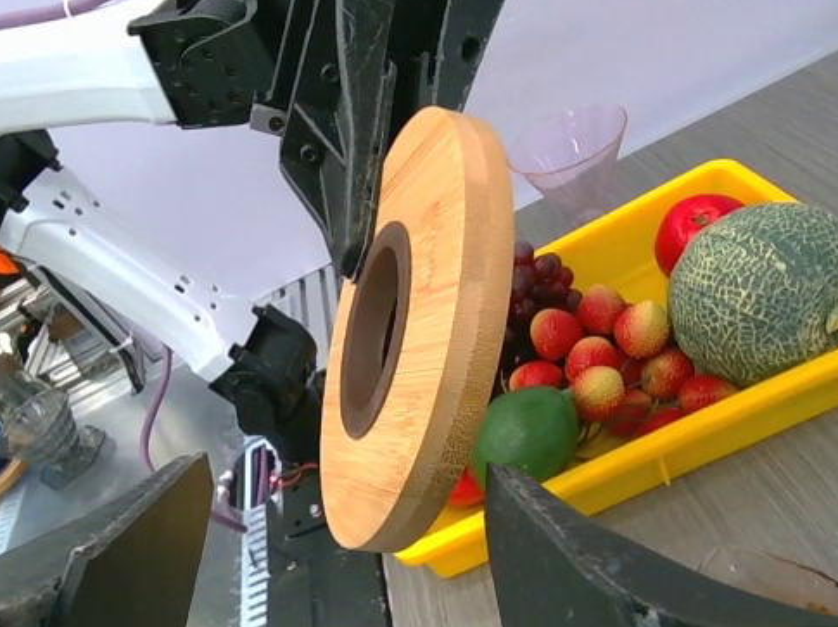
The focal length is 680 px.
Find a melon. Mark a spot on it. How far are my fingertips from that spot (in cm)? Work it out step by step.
Where the fingertips would meet: at (344, 475), depth ≈ 14.9 cm
Melon: at (771, 285), depth ≈ 39.7 cm
Ahead = object depth − fingertip depth = 39.7 − 14.9 = 24.8 cm
Right of the fingertips ≈ 24.8 cm
Down from the fingertips ≈ -8.2 cm
Total distance = √(ahead² + right² + down²) = √(24.8² + 24.8² + (-8.2)²) = 36.0 cm
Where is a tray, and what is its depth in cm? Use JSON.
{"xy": [609, 251], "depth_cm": 59.4}
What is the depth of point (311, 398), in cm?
60.2
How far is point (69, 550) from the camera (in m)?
0.091
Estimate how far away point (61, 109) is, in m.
0.394
